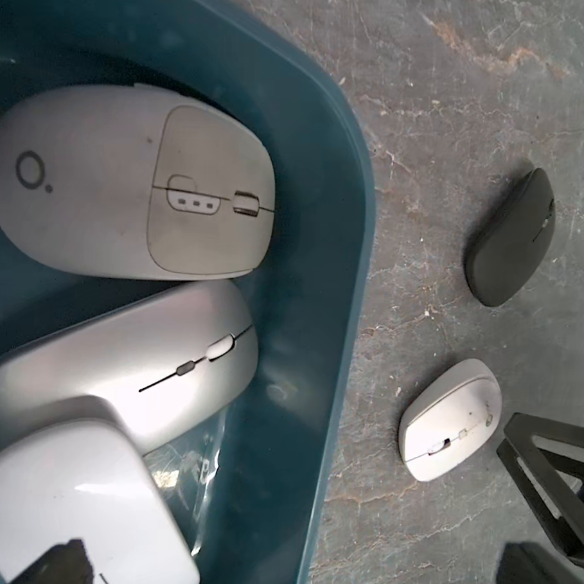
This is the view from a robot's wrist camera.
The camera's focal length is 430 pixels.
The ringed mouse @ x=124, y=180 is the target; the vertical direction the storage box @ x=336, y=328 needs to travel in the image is up.
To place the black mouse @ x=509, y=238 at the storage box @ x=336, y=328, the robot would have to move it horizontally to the left in the image.
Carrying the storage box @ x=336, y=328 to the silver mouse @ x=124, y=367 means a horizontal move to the left in the frame.
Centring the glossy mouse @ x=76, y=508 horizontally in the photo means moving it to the right.
